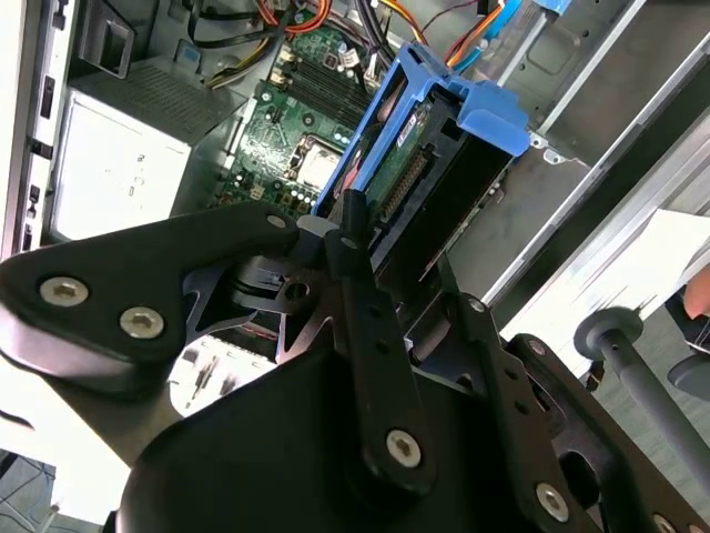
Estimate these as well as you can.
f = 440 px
estimated depth of the spot at (697, 178): 0.442 m
nearest pick (the spot at (173, 133), the spot at (57, 337)): the spot at (57, 337)
the spot at (629, 204) distance to camera: 0.460 m
deeper of the spot at (234, 249) and the spot at (95, 114): the spot at (95, 114)
the spot at (438, 344) depth from viewpoint: 0.128 m
